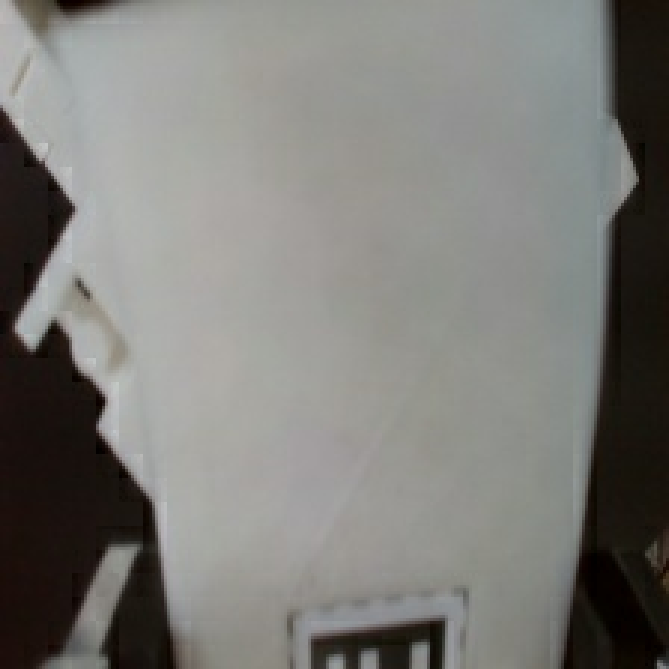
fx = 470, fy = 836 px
Q1. Which of the surface at x=613, y=515 or the surface at x=31, y=533 is the shorter distance from the camera?
A1. surface at x=31, y=533

Q2. Estimate, in the real 3D scene, the distance from the surface at x=13, y=619 to the surface at x=61, y=419. Give it in centimeters. Digits only.
A2. 8.0

Q3. So is the surface at x=61, y=419 further from the camera than 40 cm, would you say?
A3. No

Q4. What's the camera depth reading for the surface at x=28, y=443? Give it in centimeters. Digits only.
A4. 23.3

Q5. Range to the surface at x=19, y=473? Give it in centimeters. Digits only.
A5. 23.6

Q6. Guess how far the surface at x=616, y=52 is from the lens. Give it in centimeters. Digits only.
A6. 21.8

